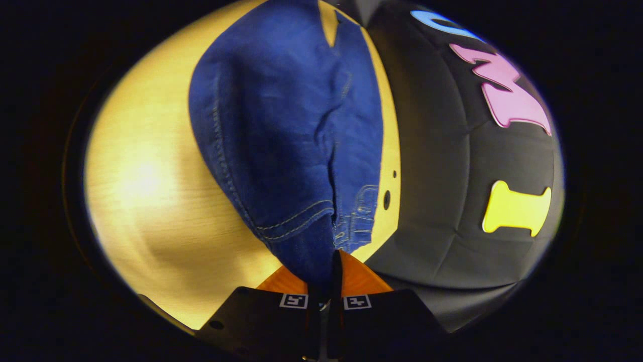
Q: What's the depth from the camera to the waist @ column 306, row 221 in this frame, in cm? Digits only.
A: 12.5
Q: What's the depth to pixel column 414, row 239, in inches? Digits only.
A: 17.4
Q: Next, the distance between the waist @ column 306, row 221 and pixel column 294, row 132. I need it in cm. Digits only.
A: 8.9
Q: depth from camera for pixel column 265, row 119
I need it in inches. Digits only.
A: 4.6
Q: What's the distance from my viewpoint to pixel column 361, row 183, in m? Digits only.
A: 0.254
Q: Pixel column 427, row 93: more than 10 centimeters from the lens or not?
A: Yes.
